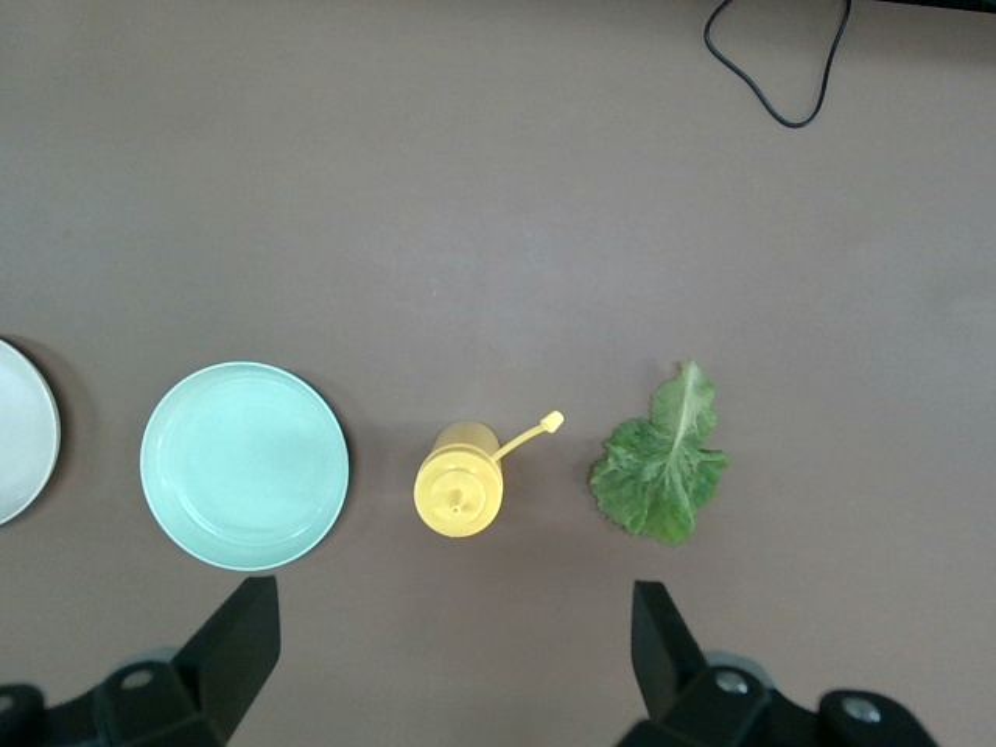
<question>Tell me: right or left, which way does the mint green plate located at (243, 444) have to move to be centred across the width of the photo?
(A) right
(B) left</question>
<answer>(A) right</answer>
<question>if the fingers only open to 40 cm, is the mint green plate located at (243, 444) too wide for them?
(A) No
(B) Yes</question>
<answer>(A) No</answer>
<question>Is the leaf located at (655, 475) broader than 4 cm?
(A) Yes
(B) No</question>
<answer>(A) Yes</answer>
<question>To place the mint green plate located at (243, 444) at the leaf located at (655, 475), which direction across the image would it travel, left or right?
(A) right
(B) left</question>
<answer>(A) right</answer>
